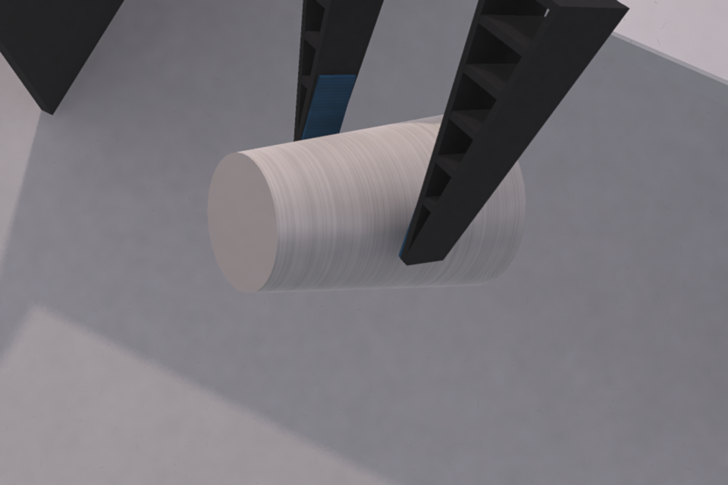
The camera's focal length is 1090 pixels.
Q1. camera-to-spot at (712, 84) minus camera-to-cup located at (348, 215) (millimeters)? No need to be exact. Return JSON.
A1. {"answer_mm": 375}

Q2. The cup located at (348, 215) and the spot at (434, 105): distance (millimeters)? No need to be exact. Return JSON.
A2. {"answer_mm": 1314}

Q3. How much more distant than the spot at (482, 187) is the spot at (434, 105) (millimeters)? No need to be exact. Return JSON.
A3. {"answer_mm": 1309}

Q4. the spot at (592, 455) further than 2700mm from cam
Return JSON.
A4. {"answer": false}

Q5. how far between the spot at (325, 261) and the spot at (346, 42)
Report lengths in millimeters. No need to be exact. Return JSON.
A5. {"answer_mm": 87}

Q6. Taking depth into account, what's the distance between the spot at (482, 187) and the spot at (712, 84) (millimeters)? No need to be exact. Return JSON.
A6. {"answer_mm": 448}

